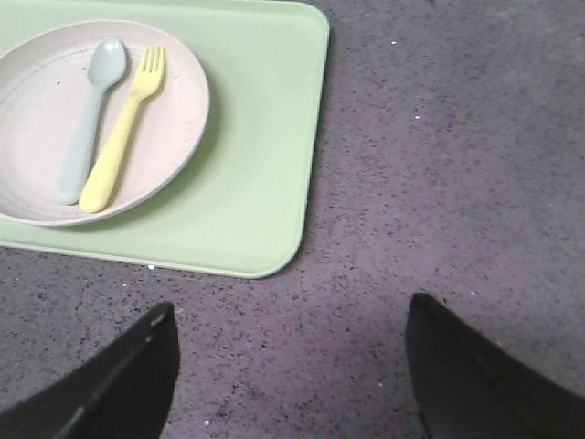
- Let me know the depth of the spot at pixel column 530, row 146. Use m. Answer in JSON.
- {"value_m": 0.348}
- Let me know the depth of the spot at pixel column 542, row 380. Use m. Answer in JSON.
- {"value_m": 0.075}
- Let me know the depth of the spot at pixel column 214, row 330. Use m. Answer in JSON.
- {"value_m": 0.295}
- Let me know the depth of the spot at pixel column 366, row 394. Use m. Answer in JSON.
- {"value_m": 0.274}
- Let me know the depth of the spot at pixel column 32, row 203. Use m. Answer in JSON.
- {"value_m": 0.330}
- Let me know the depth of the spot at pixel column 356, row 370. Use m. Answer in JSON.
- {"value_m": 0.280}
